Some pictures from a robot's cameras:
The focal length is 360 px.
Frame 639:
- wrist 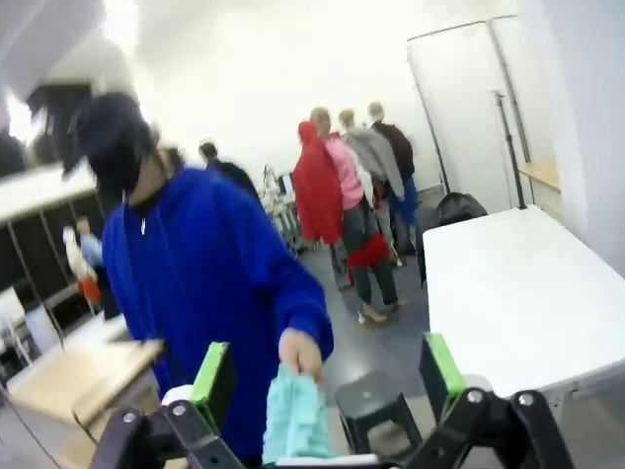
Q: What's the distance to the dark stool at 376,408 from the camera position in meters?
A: That's 1.27 meters.
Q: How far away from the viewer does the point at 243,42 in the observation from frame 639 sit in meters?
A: That's 4.47 meters.
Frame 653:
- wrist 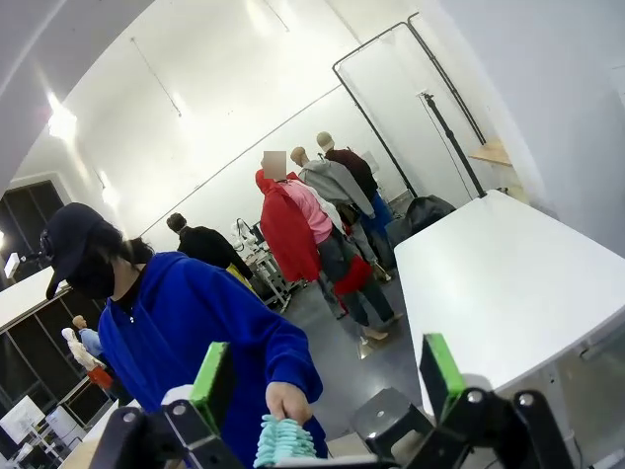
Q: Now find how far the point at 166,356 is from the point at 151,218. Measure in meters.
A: Straight line: 5.05 meters.
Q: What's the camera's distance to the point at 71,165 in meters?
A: It's roughly 5.13 meters from the lens.
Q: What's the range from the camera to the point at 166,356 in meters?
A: Around 0.75 meters.
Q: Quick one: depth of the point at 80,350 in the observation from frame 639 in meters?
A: I'd estimate 0.60 meters.
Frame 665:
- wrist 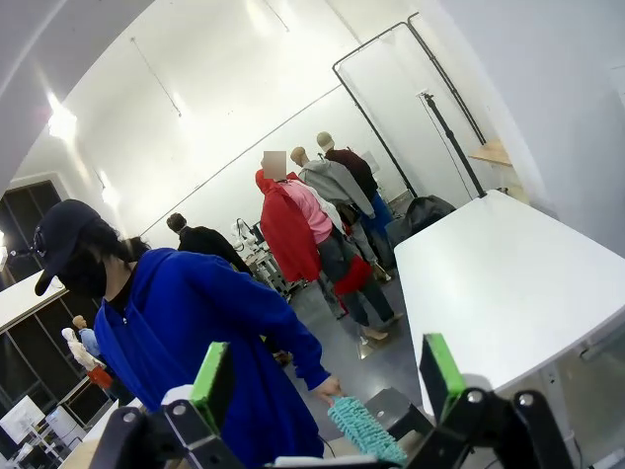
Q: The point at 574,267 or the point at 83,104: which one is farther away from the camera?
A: the point at 83,104
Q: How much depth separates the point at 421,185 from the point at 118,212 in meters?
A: 1.67 meters.
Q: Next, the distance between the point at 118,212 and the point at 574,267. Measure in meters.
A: They're about 6.04 meters apart.
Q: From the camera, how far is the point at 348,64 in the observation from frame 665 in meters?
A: 3.46 meters, roughly.
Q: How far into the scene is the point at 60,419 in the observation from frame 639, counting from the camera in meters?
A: Close to 0.37 meters.
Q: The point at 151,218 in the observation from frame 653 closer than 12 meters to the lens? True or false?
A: true
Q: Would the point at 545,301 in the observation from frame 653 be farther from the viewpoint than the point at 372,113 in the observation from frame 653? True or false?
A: false
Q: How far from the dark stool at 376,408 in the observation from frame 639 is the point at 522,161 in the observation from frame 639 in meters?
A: They're about 3.26 meters apart.
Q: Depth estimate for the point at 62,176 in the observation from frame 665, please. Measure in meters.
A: The point at 62,176 in the observation from frame 665 sits about 5.21 meters away.
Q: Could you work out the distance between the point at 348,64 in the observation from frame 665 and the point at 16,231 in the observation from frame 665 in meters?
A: Looks like 6.13 meters.
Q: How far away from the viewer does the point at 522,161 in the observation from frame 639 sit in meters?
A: Looks like 3.34 meters.
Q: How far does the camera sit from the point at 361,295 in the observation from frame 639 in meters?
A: 2.63 meters or so.
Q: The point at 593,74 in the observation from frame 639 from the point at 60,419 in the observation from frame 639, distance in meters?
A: Around 1.68 meters, point to point.
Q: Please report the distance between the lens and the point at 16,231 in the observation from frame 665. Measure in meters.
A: Its depth is about 4.82 meters.
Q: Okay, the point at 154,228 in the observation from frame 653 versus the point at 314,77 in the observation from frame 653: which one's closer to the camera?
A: Looks like the point at 314,77 in the observation from frame 653.
